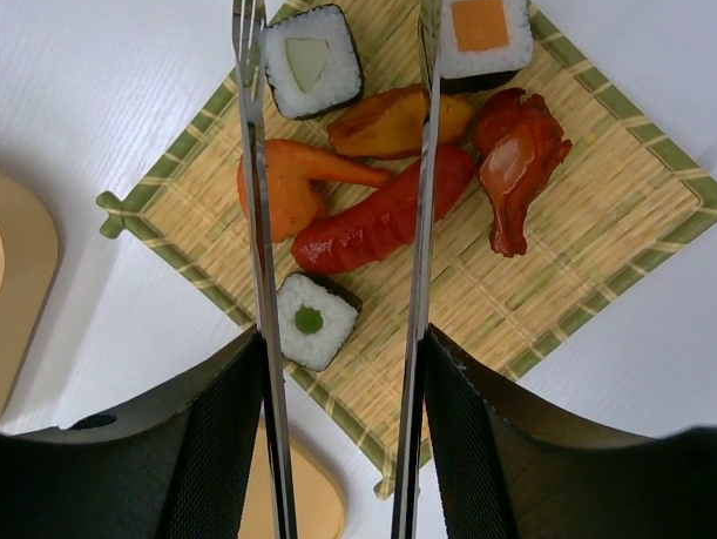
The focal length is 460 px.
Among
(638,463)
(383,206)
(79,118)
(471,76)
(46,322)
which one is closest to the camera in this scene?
(638,463)

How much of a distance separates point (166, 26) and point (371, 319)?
7.27 inches

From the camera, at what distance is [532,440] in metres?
0.064

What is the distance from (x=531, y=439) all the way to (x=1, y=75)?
1.046 ft

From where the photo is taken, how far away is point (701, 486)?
0.036 meters

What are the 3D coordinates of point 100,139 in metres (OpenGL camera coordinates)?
(-0.143, 0.072, -0.250)

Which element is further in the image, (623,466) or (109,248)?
(109,248)

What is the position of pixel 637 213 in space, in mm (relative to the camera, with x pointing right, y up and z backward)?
(128, 26, -211)

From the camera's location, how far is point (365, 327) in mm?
245

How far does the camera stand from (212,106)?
229 mm

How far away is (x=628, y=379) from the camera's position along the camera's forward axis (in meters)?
0.234

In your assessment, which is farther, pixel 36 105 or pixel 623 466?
pixel 36 105

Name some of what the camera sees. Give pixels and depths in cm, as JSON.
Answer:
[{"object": "mat", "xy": [588, 221], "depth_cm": 21.8}, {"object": "orange shrimp", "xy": [285, 186], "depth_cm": 21.4}]

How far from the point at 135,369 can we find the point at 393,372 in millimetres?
158

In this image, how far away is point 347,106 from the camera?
0.219 m

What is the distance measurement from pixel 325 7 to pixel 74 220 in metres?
0.184

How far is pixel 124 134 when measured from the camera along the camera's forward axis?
0.812 ft

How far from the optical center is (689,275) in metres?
0.221
